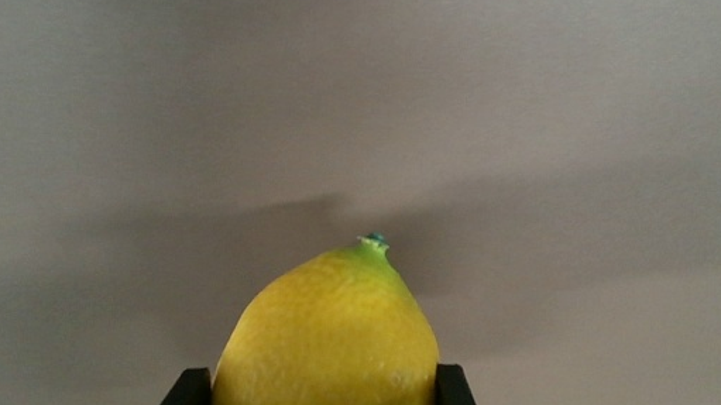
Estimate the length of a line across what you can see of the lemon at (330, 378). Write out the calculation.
True size ≈ 5.8 cm
Opposite edges: (215, 378), (433, 378)
Size in pixels = 433 - 215 = 218 px
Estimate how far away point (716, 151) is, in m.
0.183
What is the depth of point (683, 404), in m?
0.238
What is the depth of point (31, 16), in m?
0.169
